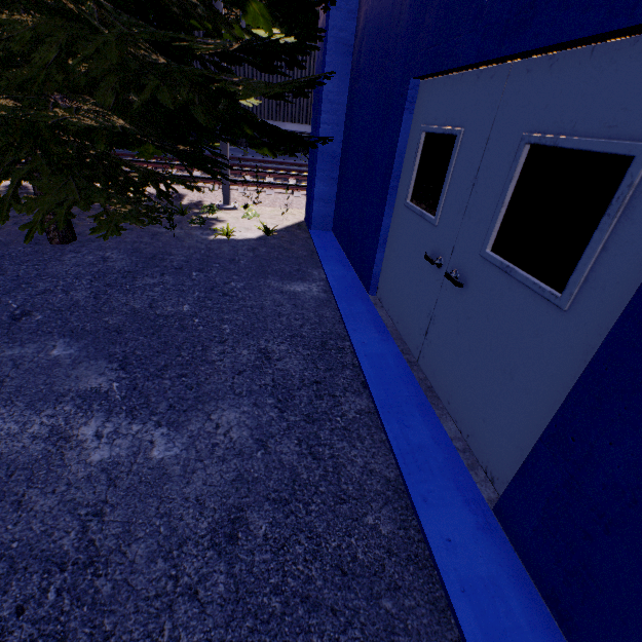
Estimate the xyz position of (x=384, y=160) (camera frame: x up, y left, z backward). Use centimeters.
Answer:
(199, -79, -405)

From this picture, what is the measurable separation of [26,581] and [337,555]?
157cm

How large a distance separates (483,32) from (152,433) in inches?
144

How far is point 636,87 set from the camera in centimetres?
141

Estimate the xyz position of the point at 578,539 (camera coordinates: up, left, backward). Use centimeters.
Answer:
(-103, -121, -155)

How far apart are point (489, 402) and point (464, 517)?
76cm

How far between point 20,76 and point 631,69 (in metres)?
3.87

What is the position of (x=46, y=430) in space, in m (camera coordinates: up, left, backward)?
(-0.78, 1.96, -2.37)

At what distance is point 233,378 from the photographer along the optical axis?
9.87 feet

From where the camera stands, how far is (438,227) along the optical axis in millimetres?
3008

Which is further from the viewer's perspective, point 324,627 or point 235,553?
point 235,553

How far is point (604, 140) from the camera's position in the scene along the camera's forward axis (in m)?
1.54

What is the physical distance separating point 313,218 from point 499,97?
16.3 ft

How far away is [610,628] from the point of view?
1406 mm

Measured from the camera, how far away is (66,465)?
2.16m

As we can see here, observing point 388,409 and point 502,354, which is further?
point 388,409

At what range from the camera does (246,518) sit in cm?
200

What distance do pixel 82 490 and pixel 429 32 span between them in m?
4.50

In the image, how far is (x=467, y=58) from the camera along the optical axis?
240cm

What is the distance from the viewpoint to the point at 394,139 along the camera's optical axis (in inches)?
147

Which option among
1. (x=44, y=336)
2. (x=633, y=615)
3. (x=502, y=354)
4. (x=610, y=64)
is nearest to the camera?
(x=633, y=615)

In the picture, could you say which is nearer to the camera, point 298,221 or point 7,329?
point 7,329

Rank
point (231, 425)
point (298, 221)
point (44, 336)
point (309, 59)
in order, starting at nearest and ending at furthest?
1. point (231, 425)
2. point (44, 336)
3. point (298, 221)
4. point (309, 59)
